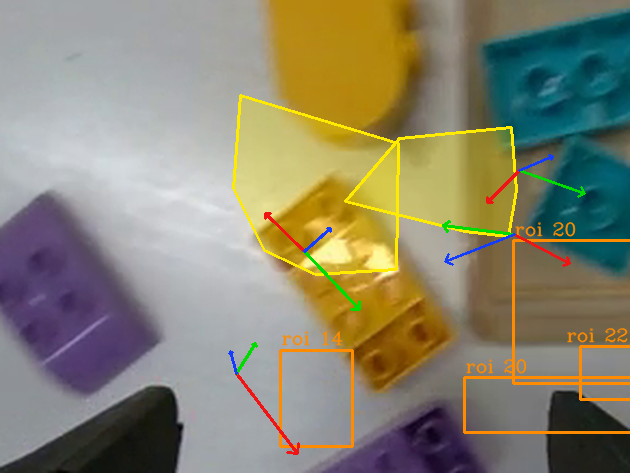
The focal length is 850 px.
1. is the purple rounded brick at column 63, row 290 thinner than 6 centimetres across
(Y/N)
Y.
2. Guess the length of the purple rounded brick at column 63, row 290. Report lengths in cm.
Approximately 6 centimetres.
